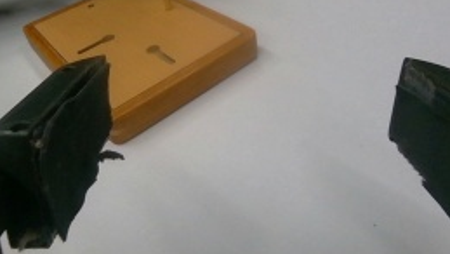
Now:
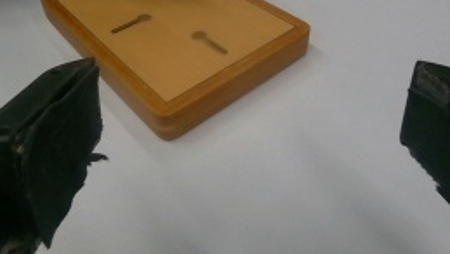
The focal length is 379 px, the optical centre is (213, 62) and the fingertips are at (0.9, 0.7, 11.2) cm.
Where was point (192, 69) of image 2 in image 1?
[141, 79]
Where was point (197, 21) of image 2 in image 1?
[153, 37]
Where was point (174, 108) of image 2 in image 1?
[118, 114]
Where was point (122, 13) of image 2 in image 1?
[90, 35]
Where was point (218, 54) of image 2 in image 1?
[167, 64]
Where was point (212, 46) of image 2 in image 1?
[164, 57]
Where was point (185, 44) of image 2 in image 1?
[139, 58]
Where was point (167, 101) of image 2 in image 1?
[114, 108]
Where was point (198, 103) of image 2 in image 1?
[142, 109]
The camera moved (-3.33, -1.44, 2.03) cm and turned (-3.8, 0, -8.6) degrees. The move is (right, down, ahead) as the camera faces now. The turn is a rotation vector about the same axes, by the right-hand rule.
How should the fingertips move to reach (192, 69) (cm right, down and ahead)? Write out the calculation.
Same point in image 1: (141, 79)
Lens distortion: small
With the camera's turn undone = (141, 79) rotated by (3.8, 0, 8.6) degrees = (141, 43)
Shift in x = 141 − 192 = -51 px
Pixels from centre = 141 − 213 = -72 px
Depth = (focal length × move right − pixels from centre × move ahead) ÷ shift = (379 × (-3.33) − (-72) × 2.03) ÷ (-51) = (-1262.07 − (-146.16)) ÷ (-51) = -1115.91 ÷ (-51) = 21.9 cm
Right of the camera = (x − centre x) × depth ÷ focal length = (192 − 213) × 21.9 ÷ 379 = -1.2 cm
Down from the camera = (y − centre y) × depth ÷ focal length = (69 − 62) × 21.9 ÷ 379 = 0.4 cm
From the fingertips = (right, down, depth) − fingertips = (-1.2, 0.4, 21.9) − (0.9, 0.7, 11.2) = (-2.1, -0.3, 10.7) cm
Is that point where the fingertips would close? no
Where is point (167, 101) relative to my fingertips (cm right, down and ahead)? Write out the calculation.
Same point in image 1: (114, 108)
Lens distortion: small
With the camera's turn undone = (114, 108) rotated by (3.8, 0, 8.6) degrees = (111, 68)
Shift in x = 111 − 167 = -56 px
Pixels from centre = 111 − 213 = -102 px
Depth = (focal length × move right − pixels from centre × move ahead) ÷ shift = (379 × (-3.33) − (-102) × 2.03) ÷ (-56) = (-1262.07 − (-207.06)) ÷ (-56) = -1055.01 ÷ (-56) = 18.8 cm
Right of the camera = (x − centre x) × depth ÷ focal length = (167 − 213) × 18.8 ÷ 379 = -2.3 cm
Down from the camera = (y − centre y) × depth ÷ focal length = (101 − 62) × 18.8 ÷ 379 = 1.9 cm
From the fingertips = (right, down, depth) − fingertips = (-2.3, 1.9, 18.8) − (0.9, 0.7, 11.2) = (-3.2, 1.2, 7.6) cm
Is that point where the fingertips would close? no
